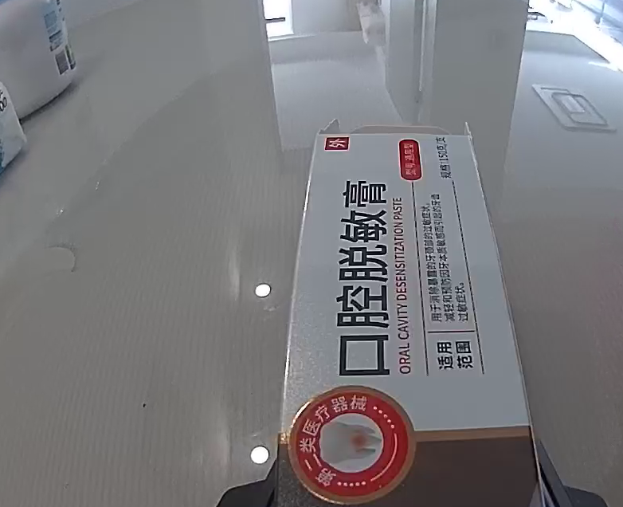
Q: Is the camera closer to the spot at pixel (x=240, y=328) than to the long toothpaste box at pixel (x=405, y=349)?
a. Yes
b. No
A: b
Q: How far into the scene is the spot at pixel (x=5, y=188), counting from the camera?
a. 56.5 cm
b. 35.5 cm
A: b
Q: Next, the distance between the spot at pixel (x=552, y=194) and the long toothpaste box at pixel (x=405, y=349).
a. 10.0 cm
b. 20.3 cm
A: b
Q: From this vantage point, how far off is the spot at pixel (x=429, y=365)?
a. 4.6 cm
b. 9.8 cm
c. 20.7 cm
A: b
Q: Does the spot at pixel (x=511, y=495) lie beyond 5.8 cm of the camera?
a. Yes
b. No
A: a
